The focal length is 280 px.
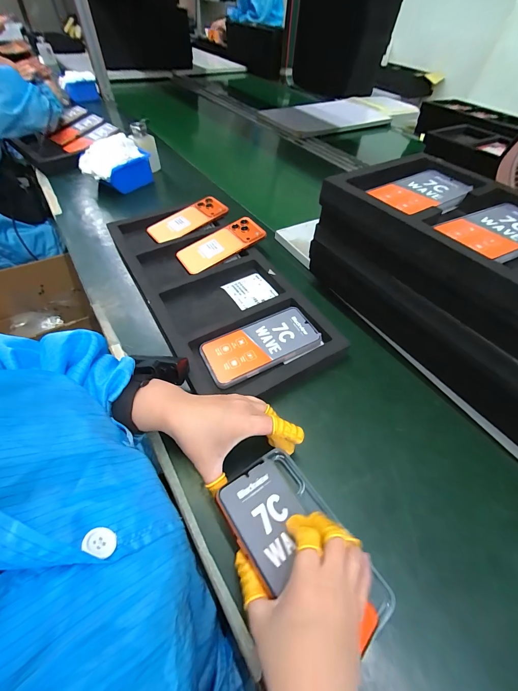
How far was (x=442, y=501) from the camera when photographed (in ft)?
1.007

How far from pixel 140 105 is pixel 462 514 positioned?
6.011ft

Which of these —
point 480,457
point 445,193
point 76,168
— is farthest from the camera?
point 76,168

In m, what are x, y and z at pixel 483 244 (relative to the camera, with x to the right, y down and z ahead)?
(0.251, -0.113, 0.317)

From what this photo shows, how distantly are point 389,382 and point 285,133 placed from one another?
1011 millimetres

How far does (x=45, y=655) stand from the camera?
0.139 m

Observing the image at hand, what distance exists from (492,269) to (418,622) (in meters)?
0.323

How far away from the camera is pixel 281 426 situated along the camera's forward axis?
0.939 ft

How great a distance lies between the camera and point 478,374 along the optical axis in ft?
1.068

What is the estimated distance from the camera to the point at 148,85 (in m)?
1.314

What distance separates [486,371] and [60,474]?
407 mm

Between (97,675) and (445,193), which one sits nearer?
(97,675)

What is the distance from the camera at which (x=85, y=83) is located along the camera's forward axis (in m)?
1.099

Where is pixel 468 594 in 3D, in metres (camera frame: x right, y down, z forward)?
(0.194, 0.230, 0.263)

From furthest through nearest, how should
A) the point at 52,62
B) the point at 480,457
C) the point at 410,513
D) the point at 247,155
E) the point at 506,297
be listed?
1. the point at 52,62
2. the point at 247,155
3. the point at 480,457
4. the point at 410,513
5. the point at 506,297

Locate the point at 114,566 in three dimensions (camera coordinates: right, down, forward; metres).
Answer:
(-0.090, 0.138, 0.178)

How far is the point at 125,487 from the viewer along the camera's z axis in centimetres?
21.8

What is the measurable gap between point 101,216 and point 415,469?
2.516ft

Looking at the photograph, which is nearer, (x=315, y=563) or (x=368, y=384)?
(x=315, y=563)

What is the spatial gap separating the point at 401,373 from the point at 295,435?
0.210m

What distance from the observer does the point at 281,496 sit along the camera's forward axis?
28.3 cm

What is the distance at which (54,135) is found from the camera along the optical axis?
2.824 feet

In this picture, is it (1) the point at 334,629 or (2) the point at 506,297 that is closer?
(1) the point at 334,629
